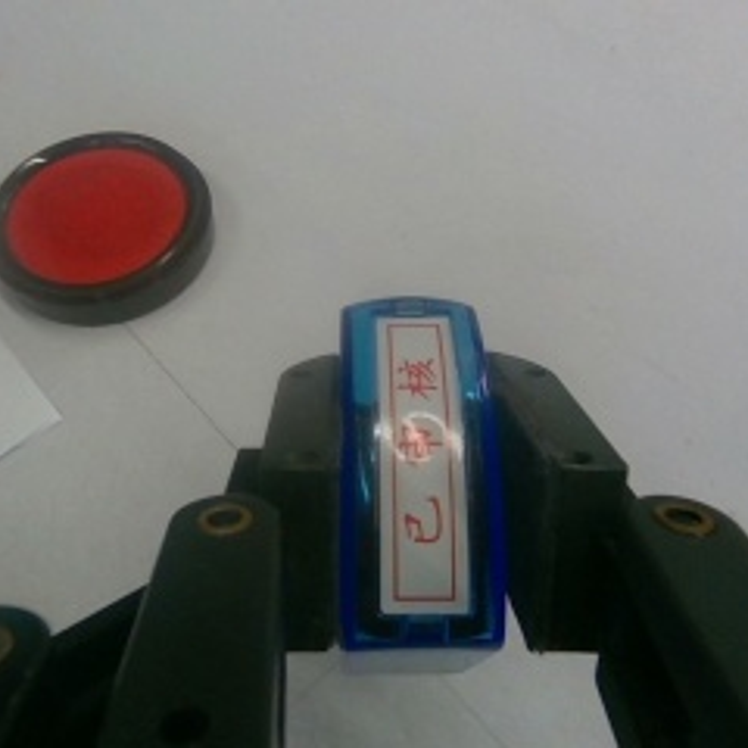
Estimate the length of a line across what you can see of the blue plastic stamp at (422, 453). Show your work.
True size ≈ 4.3 cm
Endpoints: (422, 300), (422, 646)
Apparent size = 646 − 300 = 346 px
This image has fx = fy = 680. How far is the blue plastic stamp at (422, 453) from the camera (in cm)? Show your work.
Distance from the camera = focal length × true size / apparent size = 680 × 4.3 / 346 = 8.5 cm
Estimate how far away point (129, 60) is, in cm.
26.3
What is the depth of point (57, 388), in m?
0.193
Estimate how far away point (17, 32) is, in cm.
26.9
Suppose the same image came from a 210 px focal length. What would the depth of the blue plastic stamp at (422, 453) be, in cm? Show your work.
Distance from the camera = focal length × true size / apparent size = 210 × 4.3 / 346 = 2.6 cm
